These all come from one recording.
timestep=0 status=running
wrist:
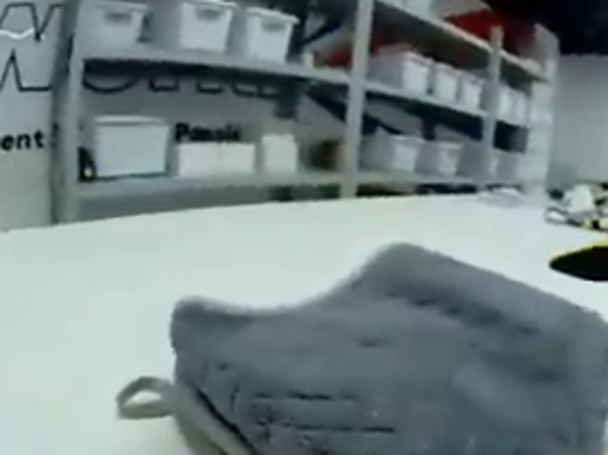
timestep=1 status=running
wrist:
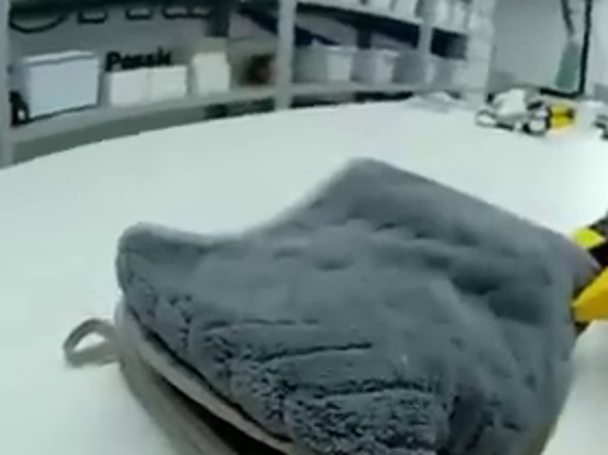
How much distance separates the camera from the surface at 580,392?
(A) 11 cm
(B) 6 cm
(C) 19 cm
C

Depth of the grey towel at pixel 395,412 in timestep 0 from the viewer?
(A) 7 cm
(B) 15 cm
B

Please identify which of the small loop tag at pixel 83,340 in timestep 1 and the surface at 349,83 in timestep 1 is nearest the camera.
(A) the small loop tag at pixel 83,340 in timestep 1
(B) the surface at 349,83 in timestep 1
A

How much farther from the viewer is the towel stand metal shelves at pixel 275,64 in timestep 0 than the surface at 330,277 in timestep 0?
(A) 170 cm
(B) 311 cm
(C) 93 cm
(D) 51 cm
A

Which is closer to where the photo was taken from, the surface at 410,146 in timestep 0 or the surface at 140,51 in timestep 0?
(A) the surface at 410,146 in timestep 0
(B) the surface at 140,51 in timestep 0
B

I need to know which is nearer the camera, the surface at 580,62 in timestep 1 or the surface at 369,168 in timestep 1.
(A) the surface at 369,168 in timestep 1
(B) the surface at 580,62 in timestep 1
A

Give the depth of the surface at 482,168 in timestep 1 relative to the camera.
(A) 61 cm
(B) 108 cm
A

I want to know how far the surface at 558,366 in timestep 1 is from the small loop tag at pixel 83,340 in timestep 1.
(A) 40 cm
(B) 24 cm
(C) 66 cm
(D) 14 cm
B

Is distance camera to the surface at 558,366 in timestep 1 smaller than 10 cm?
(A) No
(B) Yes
A

